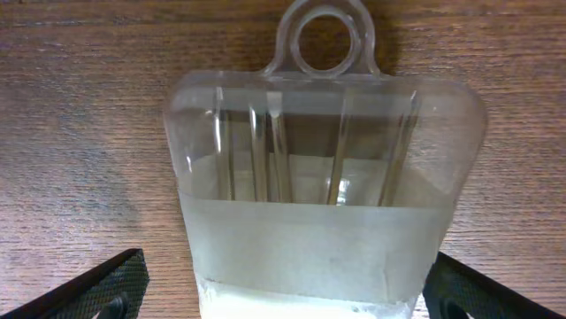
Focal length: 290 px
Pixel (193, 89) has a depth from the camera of 87 millimetres.
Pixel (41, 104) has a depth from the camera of 93 millimetres.
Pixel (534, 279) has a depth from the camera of 118 millimetres.
